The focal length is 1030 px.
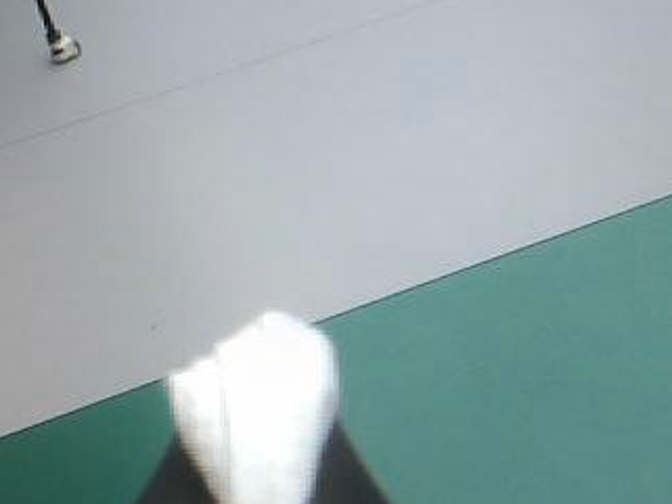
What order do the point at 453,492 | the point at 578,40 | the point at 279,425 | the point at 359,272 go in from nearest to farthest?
1. the point at 279,425
2. the point at 453,492
3. the point at 359,272
4. the point at 578,40

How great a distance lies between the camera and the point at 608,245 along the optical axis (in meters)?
0.777

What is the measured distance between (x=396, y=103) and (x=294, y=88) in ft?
0.837

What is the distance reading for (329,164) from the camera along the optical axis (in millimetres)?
2122

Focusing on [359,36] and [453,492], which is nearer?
[453,492]

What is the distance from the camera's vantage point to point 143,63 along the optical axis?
8.284 feet

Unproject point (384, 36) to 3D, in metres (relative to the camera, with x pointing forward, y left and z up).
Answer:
(2.429, -0.113, 0.508)

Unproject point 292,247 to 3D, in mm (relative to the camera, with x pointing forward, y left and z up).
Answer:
(1960, 83, 8)

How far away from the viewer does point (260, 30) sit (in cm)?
254.5

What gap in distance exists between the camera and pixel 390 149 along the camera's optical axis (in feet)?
6.975

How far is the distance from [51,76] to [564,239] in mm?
2035

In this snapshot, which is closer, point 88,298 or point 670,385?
point 670,385

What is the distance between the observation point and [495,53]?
90.91 inches

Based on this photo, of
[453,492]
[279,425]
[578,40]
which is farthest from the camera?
[578,40]

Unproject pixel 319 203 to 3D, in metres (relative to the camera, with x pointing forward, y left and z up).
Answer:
(2.035, 0.033, 0.095)

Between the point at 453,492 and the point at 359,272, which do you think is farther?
the point at 359,272

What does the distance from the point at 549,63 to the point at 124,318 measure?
106.1cm

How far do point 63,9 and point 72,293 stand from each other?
1.147 metres

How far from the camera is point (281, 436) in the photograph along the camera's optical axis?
0.347 feet

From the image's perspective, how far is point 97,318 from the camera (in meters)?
1.911

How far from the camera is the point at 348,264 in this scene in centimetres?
190.3

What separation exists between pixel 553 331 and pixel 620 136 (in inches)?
55.28

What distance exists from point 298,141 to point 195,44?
1.719ft
